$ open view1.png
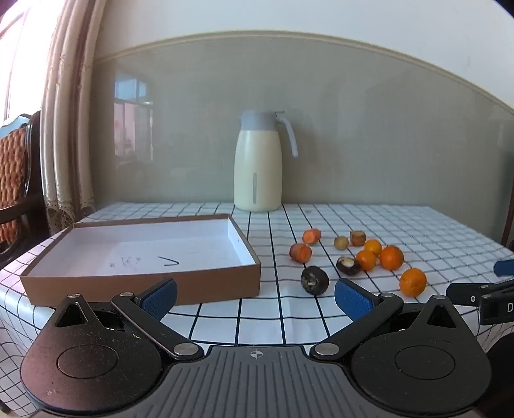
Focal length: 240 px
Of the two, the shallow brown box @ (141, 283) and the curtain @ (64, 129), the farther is the curtain.
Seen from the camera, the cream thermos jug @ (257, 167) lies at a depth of 59.5 centimeters.
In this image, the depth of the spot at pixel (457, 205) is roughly 73.9 centimeters.
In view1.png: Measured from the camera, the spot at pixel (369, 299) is 9.9 centimeters away.
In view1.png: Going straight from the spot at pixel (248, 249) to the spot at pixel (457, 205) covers 94.5 centimeters.
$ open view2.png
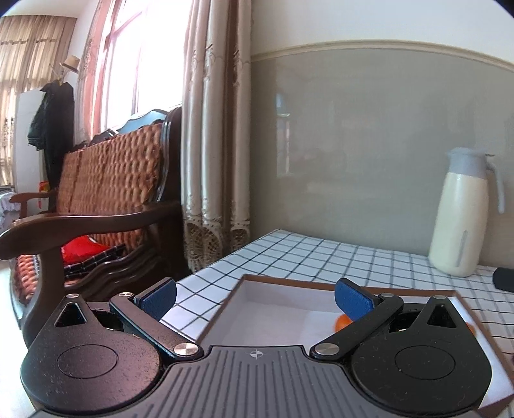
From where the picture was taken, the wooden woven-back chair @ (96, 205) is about 95.2 centimeters away.
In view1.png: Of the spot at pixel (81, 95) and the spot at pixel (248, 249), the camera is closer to the spot at pixel (248, 249).
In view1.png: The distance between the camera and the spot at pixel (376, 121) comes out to 66.3 centimeters.
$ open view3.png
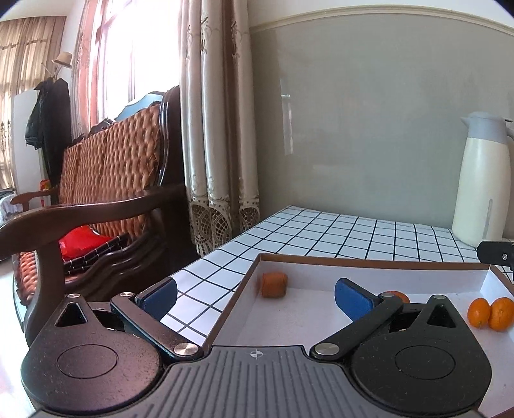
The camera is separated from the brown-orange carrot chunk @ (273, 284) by 26.6 centimeters.
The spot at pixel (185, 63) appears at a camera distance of 54.2 centimeters.
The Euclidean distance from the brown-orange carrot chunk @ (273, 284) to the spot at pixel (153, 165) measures 58.7 centimeters.
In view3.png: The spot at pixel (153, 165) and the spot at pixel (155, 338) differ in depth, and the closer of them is the spot at pixel (155, 338).
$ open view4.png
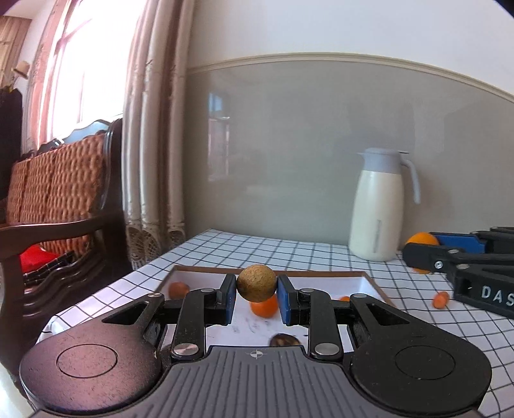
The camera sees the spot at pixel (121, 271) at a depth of 73.3 centimeters.
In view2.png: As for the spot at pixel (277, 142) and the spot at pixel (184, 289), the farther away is the spot at pixel (277, 142).
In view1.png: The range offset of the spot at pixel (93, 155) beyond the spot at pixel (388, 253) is 35.5 centimeters.
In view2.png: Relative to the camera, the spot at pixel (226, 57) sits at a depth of 57.0 centimeters.
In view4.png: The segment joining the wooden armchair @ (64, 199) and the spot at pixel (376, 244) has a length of 110.6 centimeters.
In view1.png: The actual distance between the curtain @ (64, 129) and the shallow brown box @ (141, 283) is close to 68.4 centimeters.
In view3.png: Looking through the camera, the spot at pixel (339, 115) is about 52.3 centimeters away.
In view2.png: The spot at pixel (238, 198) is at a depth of 67.2 centimeters.
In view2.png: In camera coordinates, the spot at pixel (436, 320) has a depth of 7.4 centimeters.
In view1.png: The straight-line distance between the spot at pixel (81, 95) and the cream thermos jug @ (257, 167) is 64.7 centimeters.
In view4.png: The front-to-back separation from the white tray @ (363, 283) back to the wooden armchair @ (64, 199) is 38.0 centimeters.
